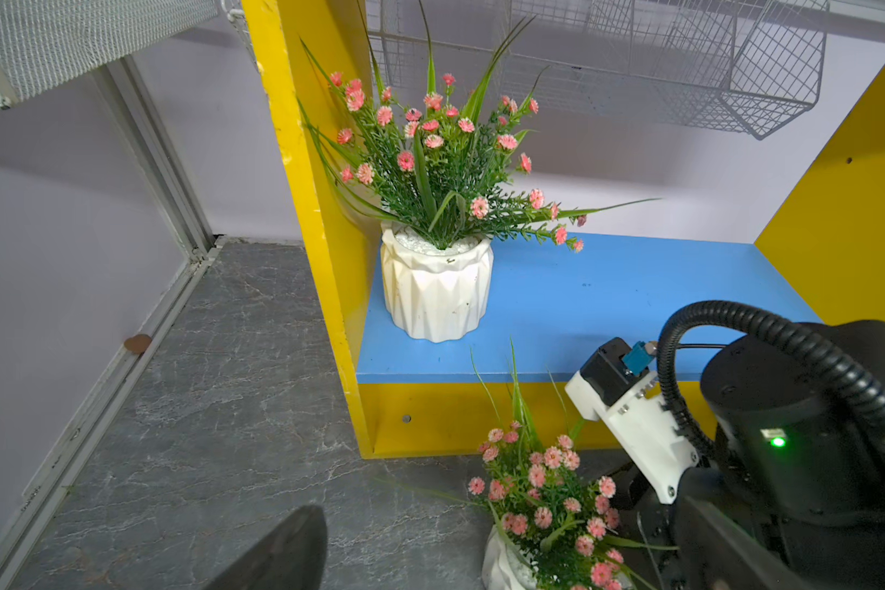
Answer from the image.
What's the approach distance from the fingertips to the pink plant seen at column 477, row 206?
Estimated 13.8 cm.
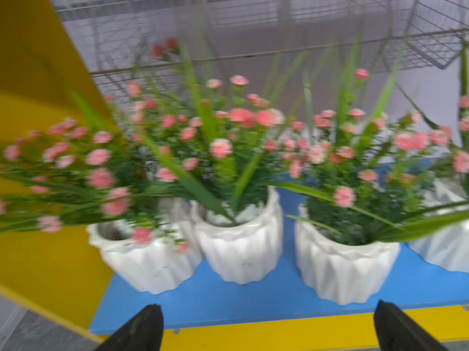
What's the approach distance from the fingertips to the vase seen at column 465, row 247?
Estimated 9.6 cm.
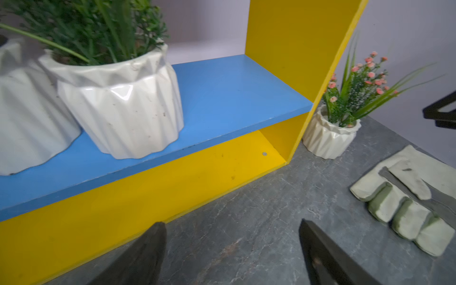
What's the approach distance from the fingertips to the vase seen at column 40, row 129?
Estimated 6.5 cm.
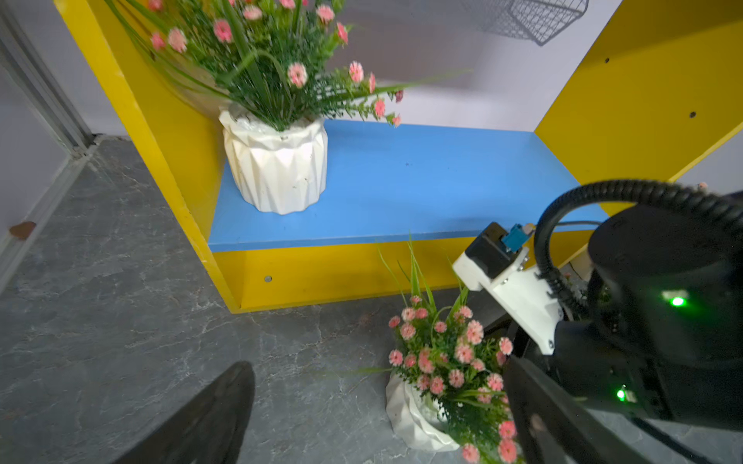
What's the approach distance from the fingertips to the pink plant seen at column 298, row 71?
Estimated 10.2 cm.
